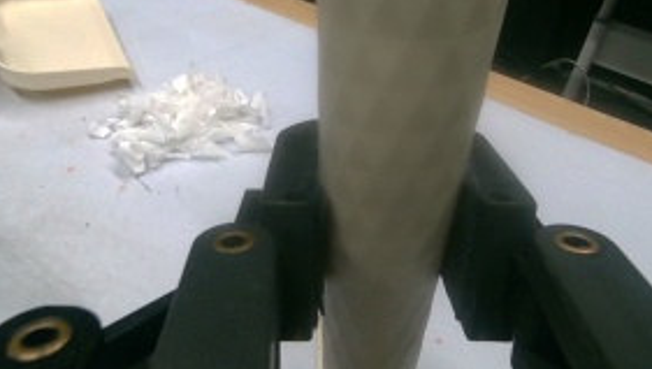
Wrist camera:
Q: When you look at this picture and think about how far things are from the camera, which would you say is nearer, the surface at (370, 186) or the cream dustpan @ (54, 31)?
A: The surface at (370, 186)
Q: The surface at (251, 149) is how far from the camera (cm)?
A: 38.5 cm
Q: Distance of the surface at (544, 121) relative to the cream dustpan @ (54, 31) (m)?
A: 0.489 m
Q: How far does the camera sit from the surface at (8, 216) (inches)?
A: 12.3 in
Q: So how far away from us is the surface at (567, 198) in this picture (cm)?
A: 37.3 cm
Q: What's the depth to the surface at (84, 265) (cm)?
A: 29.0 cm
